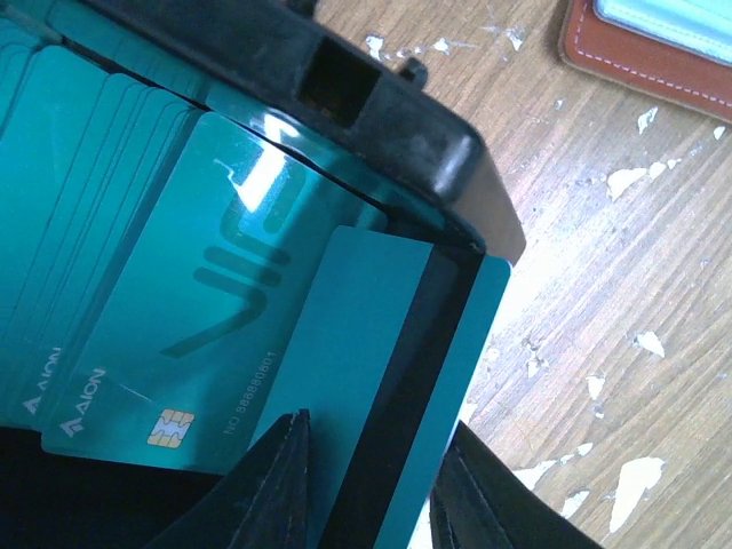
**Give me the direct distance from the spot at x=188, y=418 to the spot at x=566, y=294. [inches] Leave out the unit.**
4.7

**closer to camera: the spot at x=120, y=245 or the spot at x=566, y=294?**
spot at x=120, y=245

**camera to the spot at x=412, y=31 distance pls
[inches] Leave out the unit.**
4.7

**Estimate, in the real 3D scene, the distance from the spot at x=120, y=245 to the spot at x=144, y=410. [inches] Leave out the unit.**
1.6

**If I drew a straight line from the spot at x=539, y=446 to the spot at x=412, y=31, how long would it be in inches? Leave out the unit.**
5.6

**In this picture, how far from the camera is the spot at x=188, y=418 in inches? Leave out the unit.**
4.5

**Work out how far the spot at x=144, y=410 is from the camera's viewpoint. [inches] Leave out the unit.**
4.3

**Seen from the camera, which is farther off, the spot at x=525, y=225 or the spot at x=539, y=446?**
spot at x=539, y=446

